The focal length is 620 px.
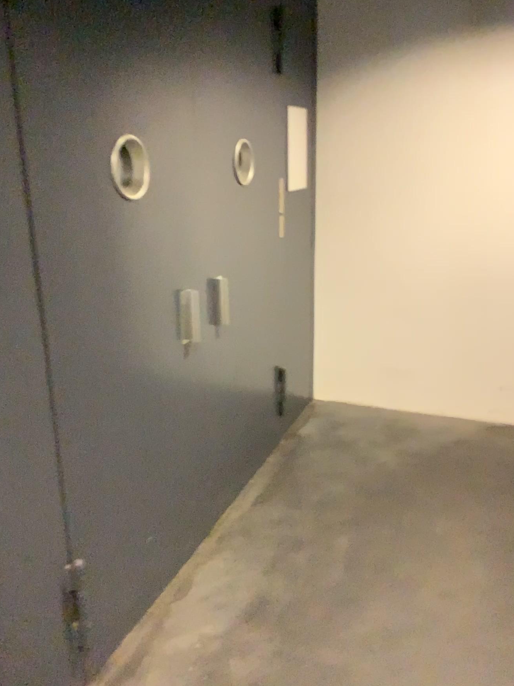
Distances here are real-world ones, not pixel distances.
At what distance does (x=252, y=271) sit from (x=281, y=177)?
1.96ft

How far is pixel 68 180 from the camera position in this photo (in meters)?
1.65

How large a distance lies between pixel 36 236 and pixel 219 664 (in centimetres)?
145

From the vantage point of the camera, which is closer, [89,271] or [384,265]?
[89,271]

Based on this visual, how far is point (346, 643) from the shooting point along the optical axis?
6.94ft

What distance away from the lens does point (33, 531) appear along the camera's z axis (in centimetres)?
167

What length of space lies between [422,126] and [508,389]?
1.58 metres

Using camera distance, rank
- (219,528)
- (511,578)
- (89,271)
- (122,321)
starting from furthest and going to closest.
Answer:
(219,528) > (511,578) > (122,321) > (89,271)

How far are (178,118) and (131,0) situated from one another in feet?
1.39

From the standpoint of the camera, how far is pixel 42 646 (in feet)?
5.76

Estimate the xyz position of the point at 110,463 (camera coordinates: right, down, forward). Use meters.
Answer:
(-0.46, 0.38, 1.97)

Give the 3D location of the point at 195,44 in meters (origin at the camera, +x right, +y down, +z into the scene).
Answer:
(-0.22, -1.07, 2.20)

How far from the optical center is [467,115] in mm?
3307

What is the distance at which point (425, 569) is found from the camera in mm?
2454

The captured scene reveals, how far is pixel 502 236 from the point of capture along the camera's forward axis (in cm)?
342

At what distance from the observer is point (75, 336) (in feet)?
5.74

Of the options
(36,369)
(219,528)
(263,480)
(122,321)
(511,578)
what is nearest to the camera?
(36,369)

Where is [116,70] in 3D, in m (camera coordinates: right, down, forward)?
(-0.41, -0.79, 1.78)

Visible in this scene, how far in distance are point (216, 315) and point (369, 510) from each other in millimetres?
1144

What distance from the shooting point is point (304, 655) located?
81.6 inches

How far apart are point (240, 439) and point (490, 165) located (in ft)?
6.52

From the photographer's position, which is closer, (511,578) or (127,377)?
(127,377)

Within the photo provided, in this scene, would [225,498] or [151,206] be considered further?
[225,498]
